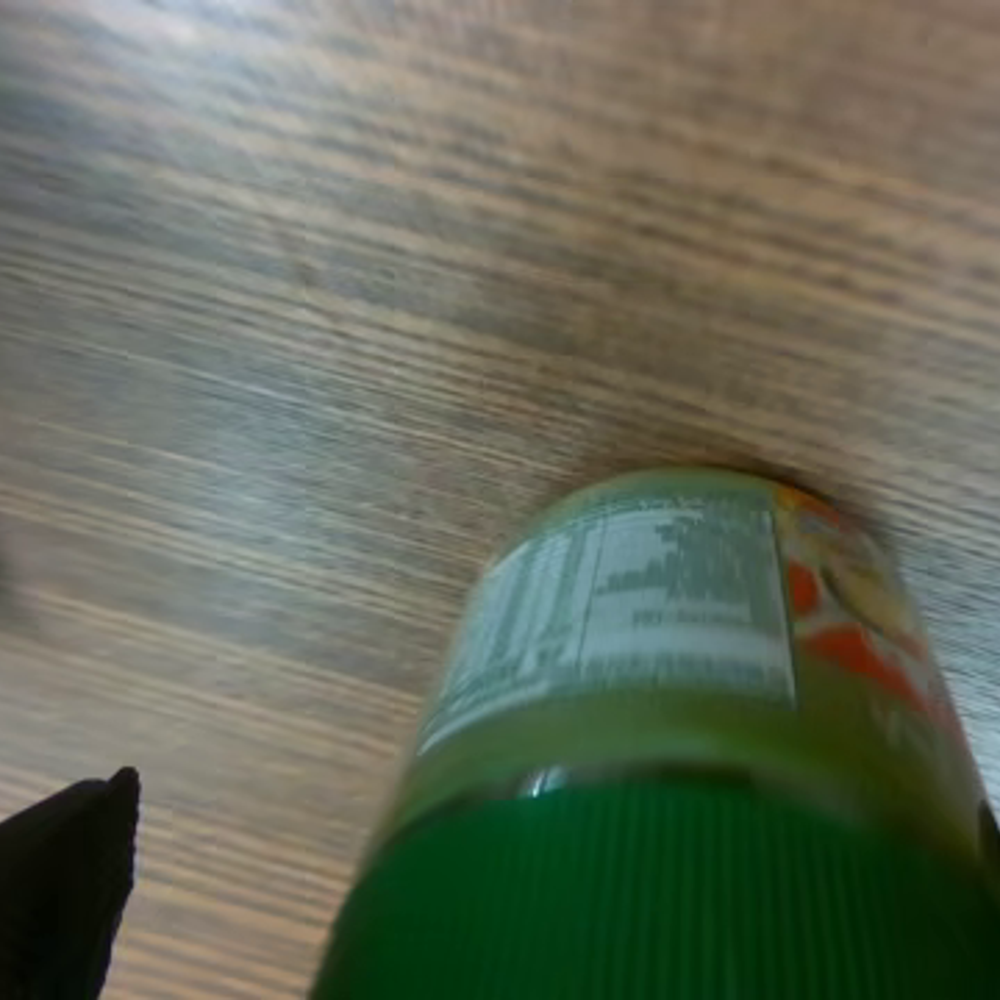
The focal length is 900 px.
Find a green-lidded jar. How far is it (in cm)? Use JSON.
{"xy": [687, 823], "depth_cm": 7.0}
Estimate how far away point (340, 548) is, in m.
0.141
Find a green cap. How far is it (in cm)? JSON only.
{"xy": [623, 890], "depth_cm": 6.6}
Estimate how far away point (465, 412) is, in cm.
12.7
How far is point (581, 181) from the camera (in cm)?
11.1
